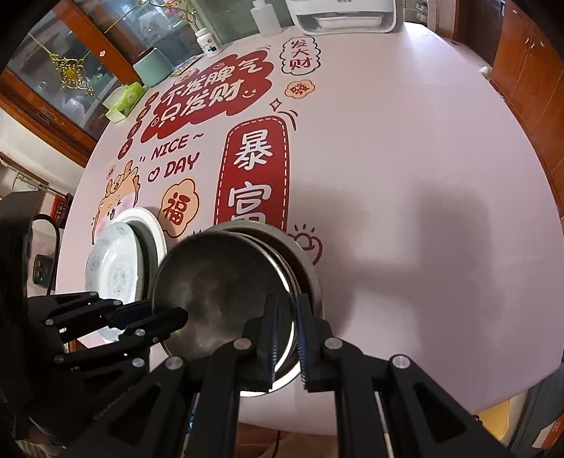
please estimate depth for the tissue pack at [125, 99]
49 cm.
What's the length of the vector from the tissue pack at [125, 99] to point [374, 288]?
I'd say 82 cm.
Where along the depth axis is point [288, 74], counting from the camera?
Approximately 34 cm.
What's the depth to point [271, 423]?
Roughly 16 cm from the viewpoint.
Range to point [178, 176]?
It's 31 cm away.
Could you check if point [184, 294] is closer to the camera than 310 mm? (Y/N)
Y
